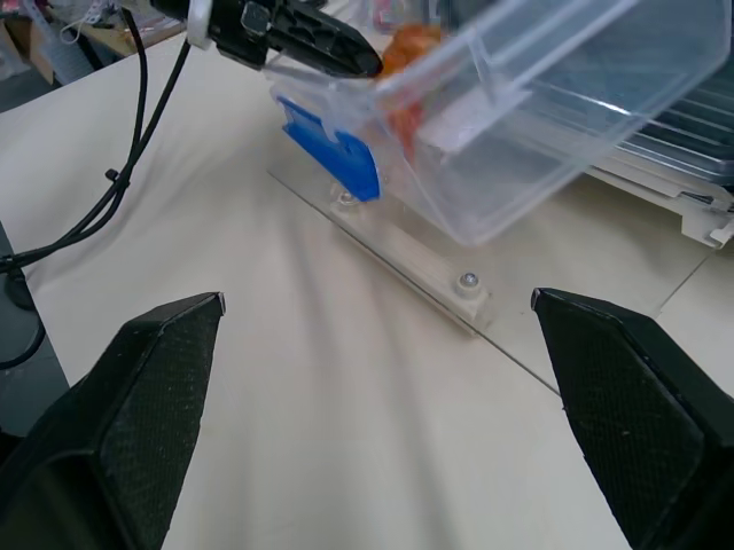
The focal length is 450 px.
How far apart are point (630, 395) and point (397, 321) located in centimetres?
18.7

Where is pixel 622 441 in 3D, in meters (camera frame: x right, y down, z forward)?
(0.040, 0.026, 0.069)

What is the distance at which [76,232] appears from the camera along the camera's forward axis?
0.347m

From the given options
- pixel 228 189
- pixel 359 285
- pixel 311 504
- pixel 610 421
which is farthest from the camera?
pixel 228 189

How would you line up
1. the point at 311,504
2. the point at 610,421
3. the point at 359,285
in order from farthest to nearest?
the point at 359,285 → the point at 311,504 → the point at 610,421

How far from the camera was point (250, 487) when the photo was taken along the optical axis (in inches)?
8.18

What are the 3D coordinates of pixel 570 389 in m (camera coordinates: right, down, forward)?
(0.040, 0.022, 0.085)

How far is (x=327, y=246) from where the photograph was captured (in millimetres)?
298

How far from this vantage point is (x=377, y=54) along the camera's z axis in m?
0.256

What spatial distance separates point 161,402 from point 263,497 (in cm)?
15.7

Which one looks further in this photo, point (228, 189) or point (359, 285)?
point (228, 189)

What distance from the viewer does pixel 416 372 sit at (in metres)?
0.231

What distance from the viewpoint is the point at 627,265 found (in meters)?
0.248

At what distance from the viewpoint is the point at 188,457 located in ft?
0.261

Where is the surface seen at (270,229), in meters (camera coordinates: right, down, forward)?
(-0.064, -0.031, 0.320)

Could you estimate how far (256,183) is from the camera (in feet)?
1.176

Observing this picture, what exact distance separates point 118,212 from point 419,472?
30.8 cm

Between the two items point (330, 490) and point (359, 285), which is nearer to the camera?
point (330, 490)

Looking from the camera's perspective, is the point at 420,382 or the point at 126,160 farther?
the point at 126,160

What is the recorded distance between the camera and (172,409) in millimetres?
74

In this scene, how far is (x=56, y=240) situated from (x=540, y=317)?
37.8 centimetres

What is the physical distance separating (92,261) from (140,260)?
4.1 cm

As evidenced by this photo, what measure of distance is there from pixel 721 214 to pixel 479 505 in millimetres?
175
